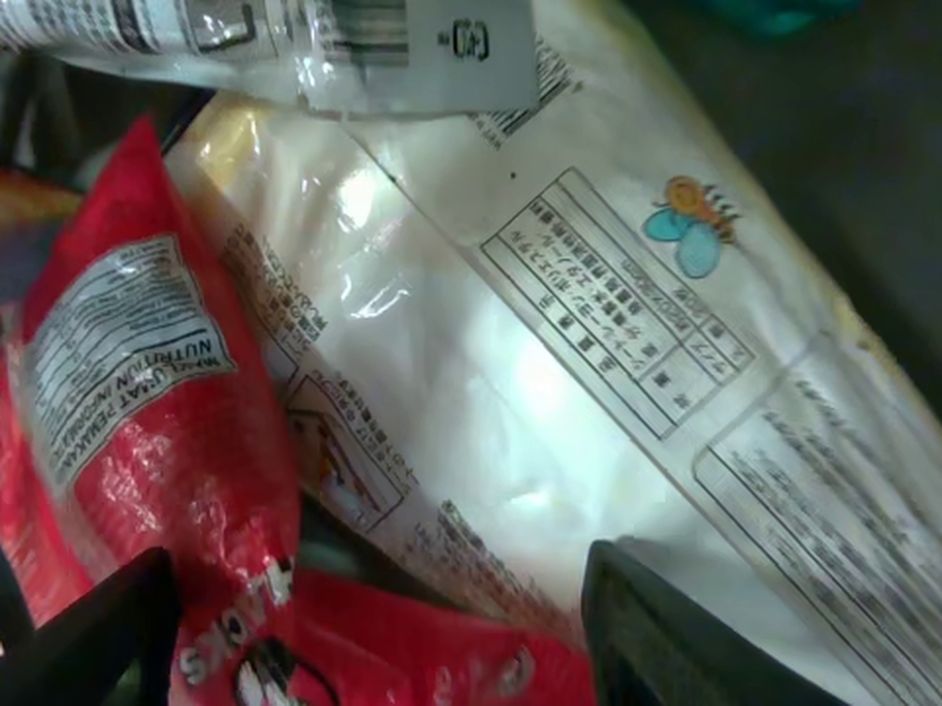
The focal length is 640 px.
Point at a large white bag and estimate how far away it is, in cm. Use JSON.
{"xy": [542, 353], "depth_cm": 10.2}
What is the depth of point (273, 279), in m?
0.122
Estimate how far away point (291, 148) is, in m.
0.117
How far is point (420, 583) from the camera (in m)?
0.118
